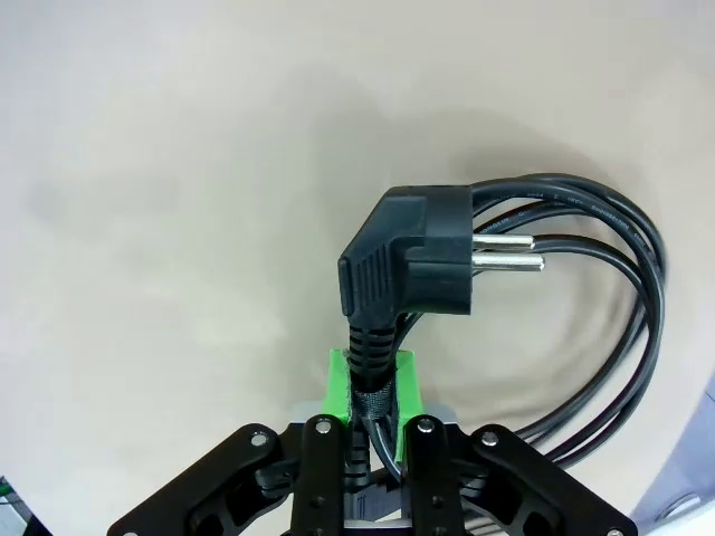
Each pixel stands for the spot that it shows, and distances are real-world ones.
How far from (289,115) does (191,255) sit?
0.232 feet

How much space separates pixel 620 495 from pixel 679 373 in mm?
135

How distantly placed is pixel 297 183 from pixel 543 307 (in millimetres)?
123

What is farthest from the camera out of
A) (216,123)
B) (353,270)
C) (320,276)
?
(320,276)

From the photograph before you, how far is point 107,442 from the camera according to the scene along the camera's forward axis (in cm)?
21.1

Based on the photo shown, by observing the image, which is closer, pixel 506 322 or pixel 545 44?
pixel 545 44

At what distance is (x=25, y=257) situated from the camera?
15.7cm

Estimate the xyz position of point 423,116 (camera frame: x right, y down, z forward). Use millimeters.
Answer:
(24, -59, 139)

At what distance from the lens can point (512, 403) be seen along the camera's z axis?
0.20 metres

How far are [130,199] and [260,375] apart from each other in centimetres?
10.1

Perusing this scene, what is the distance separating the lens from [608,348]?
188mm

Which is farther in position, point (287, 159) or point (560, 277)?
point (560, 277)

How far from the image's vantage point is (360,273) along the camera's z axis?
111 mm

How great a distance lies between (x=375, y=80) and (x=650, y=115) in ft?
0.41

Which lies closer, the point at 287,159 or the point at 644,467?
the point at 287,159

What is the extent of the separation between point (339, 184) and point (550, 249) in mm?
88

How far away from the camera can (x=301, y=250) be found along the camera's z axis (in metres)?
0.16

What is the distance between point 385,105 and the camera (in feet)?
0.45

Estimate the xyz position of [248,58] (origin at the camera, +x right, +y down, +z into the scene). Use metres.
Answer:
(-0.040, -0.079, 0.128)

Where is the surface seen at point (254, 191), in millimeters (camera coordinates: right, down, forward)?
(-40, -33, 149)

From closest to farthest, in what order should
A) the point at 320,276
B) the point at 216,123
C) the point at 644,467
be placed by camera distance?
1. the point at 216,123
2. the point at 320,276
3. the point at 644,467

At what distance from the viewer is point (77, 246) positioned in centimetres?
15.6

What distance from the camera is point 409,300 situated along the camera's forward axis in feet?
0.37
